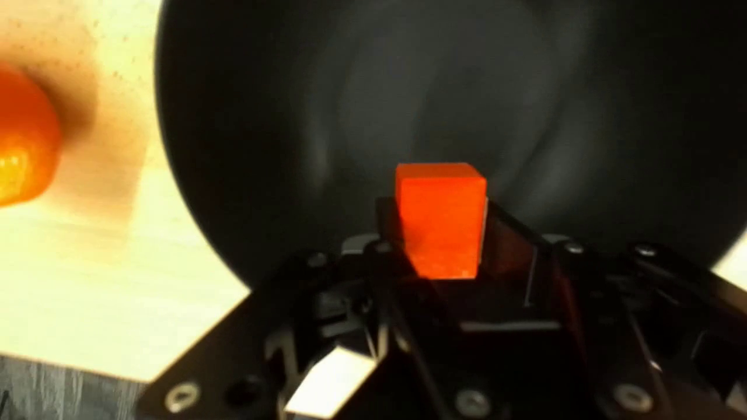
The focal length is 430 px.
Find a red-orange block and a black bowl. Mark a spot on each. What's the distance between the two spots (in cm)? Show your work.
Red-orange block: at (442, 188), depth ~ 14.2 cm
Black bowl: at (576, 94), depth ~ 16.8 cm
Gap in the image plane ~ 6.9 cm
Depth gap = 16.8 - 14.2 = 2.6 cm
Distance = sqrt(gap in the image plane**2 + depth gap**2) = sqrt(6.9**2 + 2.6**2) = 7.4 cm
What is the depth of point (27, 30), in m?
0.204
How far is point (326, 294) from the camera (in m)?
0.112
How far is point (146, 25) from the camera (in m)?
0.191
